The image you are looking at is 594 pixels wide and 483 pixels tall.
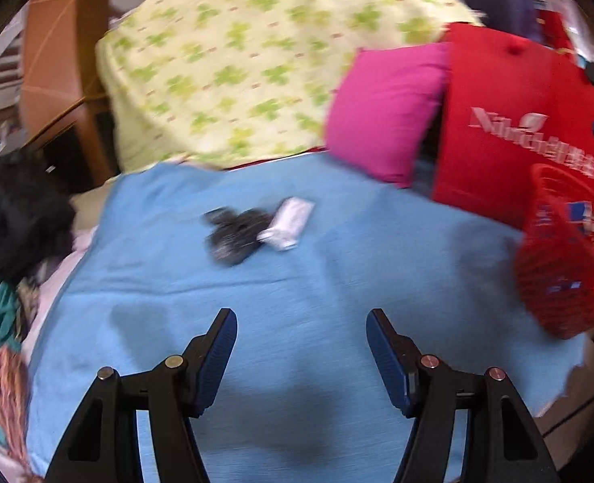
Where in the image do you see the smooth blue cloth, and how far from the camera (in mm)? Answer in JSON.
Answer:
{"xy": [300, 279], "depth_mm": 289}

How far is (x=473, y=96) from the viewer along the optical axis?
0.251 m

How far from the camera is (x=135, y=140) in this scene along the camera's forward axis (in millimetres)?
842

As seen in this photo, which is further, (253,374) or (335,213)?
(335,213)

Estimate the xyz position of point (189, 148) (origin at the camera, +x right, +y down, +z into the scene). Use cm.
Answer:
(-38.7, -33.6, 78.8)

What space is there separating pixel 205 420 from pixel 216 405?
1.9 centimetres

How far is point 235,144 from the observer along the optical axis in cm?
80.2

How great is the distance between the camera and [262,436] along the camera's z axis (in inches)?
5.86

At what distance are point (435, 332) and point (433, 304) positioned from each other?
38mm

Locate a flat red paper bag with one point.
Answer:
(513,133)

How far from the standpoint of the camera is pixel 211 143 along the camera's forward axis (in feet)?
2.570

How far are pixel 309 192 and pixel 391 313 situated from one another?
1.015 feet

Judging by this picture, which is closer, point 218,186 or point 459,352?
point 459,352

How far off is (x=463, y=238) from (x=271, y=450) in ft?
1.193

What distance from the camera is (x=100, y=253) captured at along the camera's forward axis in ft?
1.388

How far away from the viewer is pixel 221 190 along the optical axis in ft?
1.893

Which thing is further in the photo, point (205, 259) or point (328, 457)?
point (205, 259)

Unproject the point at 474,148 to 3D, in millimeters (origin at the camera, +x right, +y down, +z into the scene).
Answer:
(279, -150, 296)

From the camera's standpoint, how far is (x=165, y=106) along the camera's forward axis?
2.434 feet

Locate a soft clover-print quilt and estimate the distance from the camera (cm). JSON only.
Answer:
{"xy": [240, 64], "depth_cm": 79.0}

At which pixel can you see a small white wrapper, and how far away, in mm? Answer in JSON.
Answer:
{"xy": [288, 222], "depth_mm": 340}

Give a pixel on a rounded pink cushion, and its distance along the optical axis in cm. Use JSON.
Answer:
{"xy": [380, 110], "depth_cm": 44.6}
